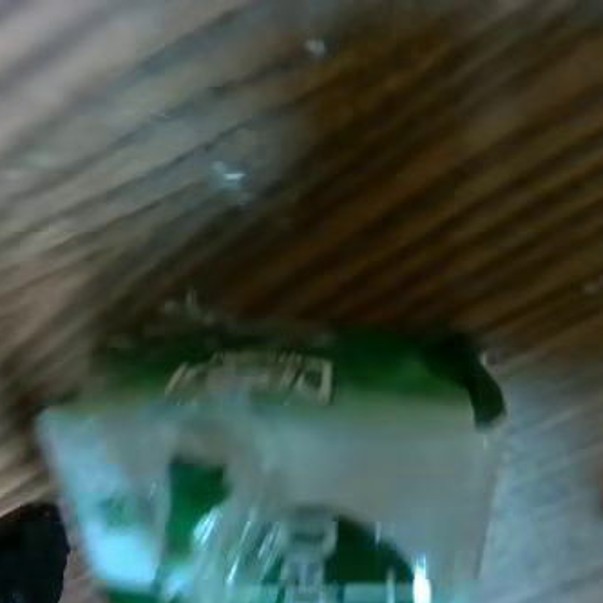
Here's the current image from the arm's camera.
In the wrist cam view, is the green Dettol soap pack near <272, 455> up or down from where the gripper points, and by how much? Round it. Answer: up: 1 in
